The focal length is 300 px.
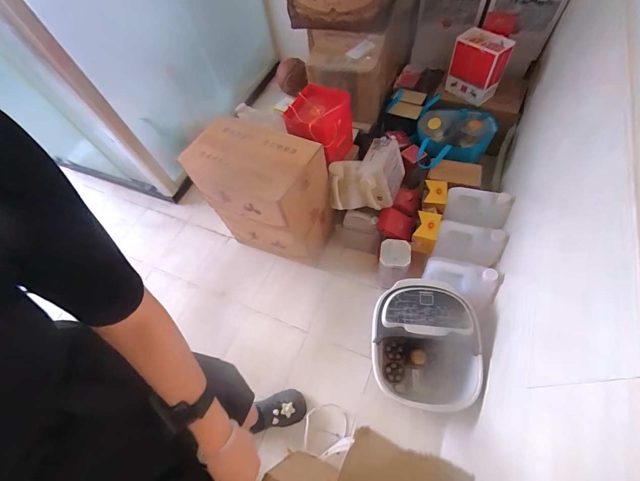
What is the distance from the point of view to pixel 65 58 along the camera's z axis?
1094mm

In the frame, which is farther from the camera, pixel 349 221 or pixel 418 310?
pixel 349 221

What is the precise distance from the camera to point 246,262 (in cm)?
144.9

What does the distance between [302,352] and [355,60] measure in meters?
1.243

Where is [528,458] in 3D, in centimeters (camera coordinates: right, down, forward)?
(45.8, 47.6, 65.0)

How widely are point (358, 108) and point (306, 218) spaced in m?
0.629

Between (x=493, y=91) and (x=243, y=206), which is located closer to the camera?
(x=243, y=206)

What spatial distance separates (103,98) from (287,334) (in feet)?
4.133

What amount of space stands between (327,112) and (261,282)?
2.631 feet

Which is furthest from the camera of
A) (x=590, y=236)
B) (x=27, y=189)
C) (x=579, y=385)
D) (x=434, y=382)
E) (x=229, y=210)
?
(x=229, y=210)

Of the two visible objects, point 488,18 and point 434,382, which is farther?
point 488,18

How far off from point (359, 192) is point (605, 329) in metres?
0.785

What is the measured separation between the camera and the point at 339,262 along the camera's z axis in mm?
1365

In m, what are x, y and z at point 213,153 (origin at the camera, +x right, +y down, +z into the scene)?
(-0.374, -0.303, 1.038)

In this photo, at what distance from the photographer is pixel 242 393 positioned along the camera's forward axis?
0.700 meters

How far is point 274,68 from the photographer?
6.911 ft

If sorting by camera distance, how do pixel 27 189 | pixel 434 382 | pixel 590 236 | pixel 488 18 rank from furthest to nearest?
pixel 488 18 → pixel 434 382 → pixel 590 236 → pixel 27 189

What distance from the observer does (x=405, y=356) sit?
3.480ft

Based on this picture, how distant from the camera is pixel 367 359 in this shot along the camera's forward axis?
46.73 inches

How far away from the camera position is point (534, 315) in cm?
88.8

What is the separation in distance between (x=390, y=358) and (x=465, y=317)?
318 millimetres

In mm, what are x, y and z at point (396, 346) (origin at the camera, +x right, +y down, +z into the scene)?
(277, 386, 1075)

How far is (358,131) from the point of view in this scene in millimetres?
1469
